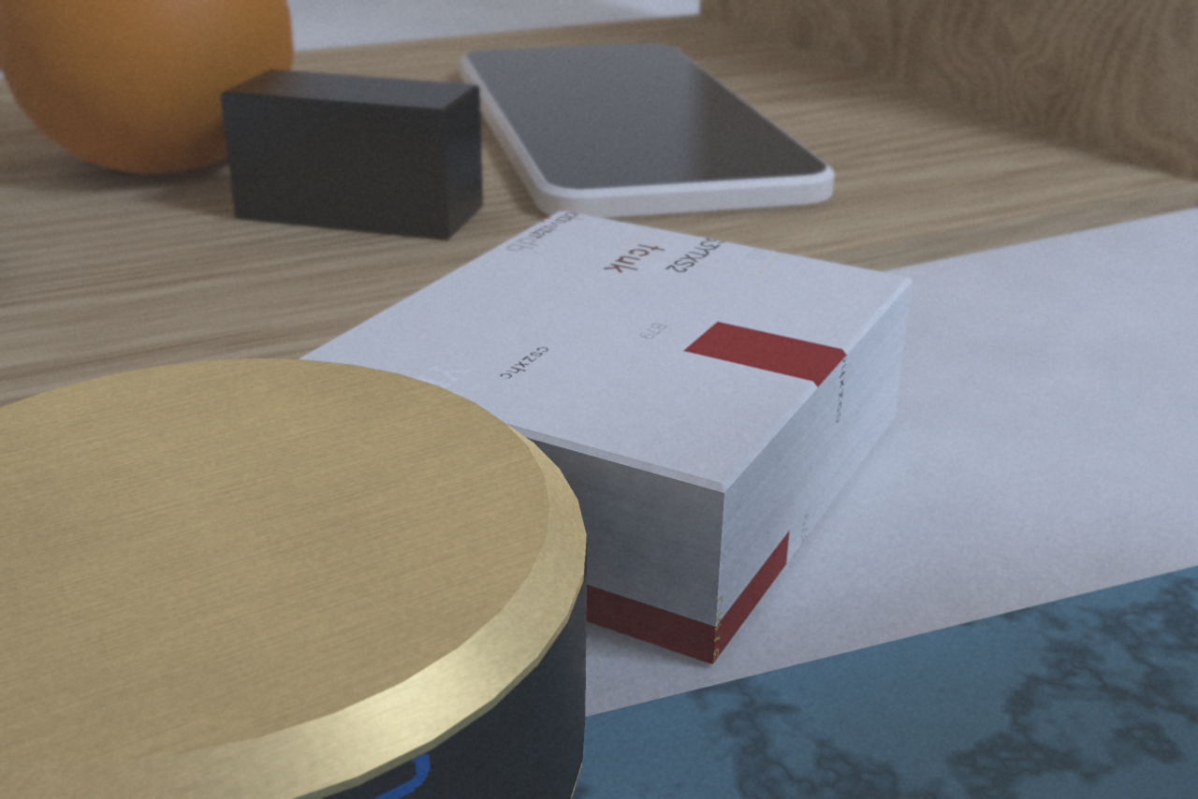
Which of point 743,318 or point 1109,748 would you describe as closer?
point 1109,748

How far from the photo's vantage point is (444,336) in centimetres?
20.0

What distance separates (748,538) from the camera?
0.174m

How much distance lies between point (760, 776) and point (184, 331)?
15.0cm

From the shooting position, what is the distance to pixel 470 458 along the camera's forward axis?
0.498 ft

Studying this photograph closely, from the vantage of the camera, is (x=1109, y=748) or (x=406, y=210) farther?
(x=406, y=210)

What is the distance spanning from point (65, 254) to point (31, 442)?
0.148 metres

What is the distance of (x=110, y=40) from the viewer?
29.8 cm

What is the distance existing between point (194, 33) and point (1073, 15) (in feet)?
0.784

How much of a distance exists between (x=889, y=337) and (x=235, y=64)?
17.9 centimetres

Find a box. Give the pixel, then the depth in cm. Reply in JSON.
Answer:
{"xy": [664, 399], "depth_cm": 18.2}

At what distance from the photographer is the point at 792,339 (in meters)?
0.200

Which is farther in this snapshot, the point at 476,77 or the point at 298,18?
the point at 298,18

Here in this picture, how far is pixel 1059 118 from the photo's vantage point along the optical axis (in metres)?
0.382

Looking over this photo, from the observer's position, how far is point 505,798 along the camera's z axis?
0.419 feet

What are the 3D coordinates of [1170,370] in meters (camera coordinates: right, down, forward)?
(0.113, -0.006, 0.257)

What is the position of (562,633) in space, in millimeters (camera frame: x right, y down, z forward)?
(-4, 24, 131)

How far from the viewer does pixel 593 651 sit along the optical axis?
177mm
